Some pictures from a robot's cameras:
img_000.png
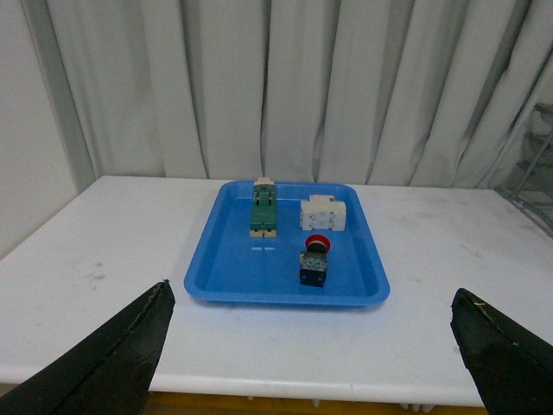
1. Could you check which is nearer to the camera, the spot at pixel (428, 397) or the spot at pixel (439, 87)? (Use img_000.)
The spot at pixel (428, 397)
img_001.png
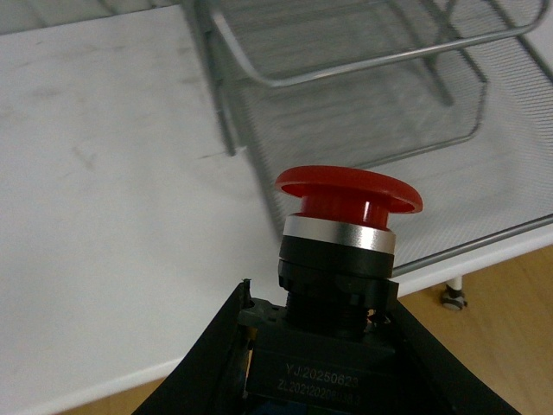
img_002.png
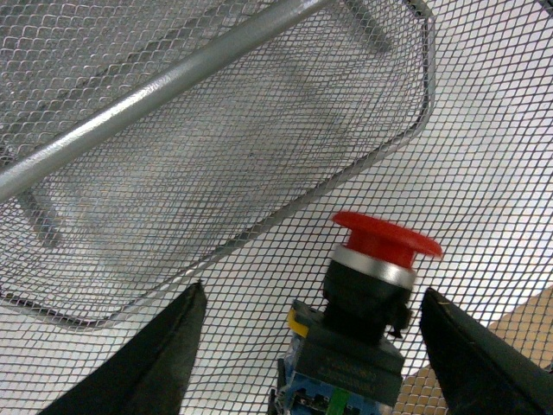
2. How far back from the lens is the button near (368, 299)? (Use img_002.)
About 100mm
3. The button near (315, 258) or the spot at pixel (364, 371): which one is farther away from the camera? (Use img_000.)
The button near (315, 258)
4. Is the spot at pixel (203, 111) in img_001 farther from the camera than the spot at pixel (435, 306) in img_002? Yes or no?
Yes
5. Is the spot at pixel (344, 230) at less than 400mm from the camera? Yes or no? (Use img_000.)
No
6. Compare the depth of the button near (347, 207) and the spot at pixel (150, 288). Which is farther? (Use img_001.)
The spot at pixel (150, 288)
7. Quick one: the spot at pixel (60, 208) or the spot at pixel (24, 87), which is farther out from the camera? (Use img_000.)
The spot at pixel (60, 208)
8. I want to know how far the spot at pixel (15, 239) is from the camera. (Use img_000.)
About 558mm
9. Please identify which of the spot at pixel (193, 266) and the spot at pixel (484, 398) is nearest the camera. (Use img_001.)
The spot at pixel (484, 398)
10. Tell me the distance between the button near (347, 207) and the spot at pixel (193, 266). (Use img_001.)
About 268mm
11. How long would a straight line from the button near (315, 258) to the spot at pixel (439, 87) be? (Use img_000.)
About 417mm
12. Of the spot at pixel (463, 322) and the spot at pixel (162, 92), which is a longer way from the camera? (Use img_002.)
The spot at pixel (162, 92)
